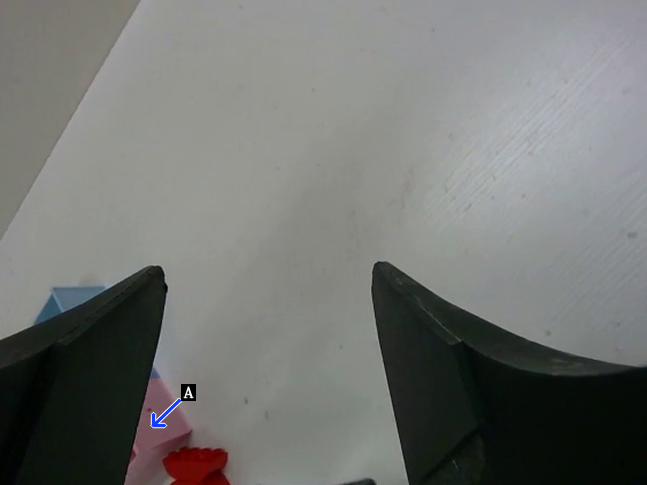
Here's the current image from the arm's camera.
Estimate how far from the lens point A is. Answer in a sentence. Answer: The image puts point A at a depth of 46.7 centimeters.
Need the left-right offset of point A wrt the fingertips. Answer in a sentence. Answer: The left/right displacement of point A relative to the tool tip is 13.0 centimeters left.
